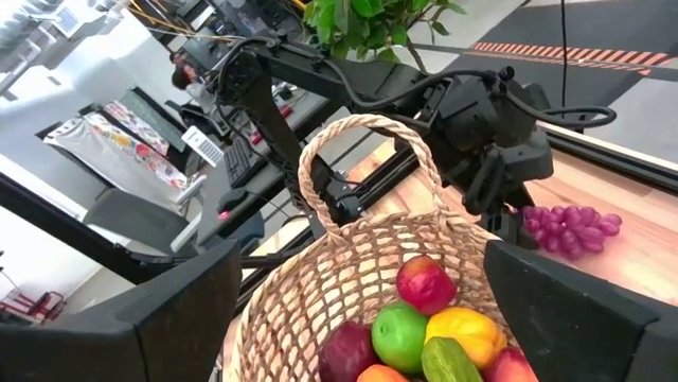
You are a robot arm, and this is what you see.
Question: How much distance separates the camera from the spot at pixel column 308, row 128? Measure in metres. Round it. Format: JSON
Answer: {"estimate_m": 0.99}

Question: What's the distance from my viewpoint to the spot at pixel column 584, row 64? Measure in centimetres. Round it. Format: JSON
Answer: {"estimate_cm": 189}

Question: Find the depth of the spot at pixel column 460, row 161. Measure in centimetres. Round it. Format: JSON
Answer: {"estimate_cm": 37}

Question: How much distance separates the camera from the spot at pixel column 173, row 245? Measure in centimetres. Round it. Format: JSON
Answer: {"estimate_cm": 155}

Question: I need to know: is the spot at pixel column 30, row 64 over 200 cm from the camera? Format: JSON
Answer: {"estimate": true}

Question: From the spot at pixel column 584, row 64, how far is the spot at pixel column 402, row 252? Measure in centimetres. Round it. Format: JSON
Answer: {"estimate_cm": 213}

